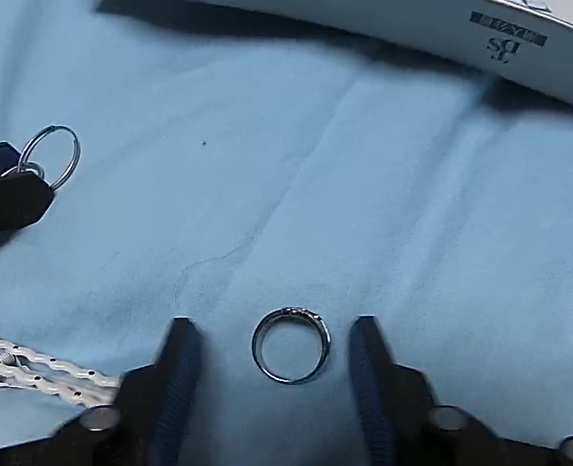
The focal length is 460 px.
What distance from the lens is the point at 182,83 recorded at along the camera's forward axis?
0.155 metres

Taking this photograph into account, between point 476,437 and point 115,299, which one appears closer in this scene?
point 476,437

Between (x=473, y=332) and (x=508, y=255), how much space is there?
0.081 feet

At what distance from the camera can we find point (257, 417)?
98 mm

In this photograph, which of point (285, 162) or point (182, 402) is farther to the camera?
point (285, 162)

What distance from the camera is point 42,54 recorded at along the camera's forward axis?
0.175 metres

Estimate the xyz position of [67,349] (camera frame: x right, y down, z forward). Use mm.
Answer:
(-55, 30, 106)

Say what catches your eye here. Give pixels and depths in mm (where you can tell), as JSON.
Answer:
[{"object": "small silver ring", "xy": [291, 346]}, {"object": "white hair clip", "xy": [32, 373], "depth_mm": 100}, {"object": "grey tray", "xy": [415, 8], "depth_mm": 128}]

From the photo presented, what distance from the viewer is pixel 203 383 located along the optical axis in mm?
102

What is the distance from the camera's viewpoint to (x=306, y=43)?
0.159m

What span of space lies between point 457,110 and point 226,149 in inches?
3.00

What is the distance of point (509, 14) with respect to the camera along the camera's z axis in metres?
0.115

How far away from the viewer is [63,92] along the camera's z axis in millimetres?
160

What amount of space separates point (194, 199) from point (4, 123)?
9.3cm

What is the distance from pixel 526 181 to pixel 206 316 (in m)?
0.097

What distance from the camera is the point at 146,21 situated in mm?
180

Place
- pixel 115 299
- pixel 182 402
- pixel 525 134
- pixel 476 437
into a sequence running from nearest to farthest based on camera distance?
1. pixel 476 437
2. pixel 182 402
3. pixel 115 299
4. pixel 525 134

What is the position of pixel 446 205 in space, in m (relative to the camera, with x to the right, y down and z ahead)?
(0.044, -0.007, 0.123)
